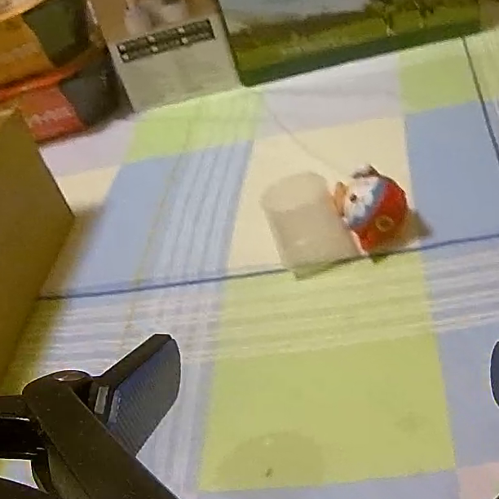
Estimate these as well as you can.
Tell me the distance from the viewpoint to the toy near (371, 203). 42 centimetres
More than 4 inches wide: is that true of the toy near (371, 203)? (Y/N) N
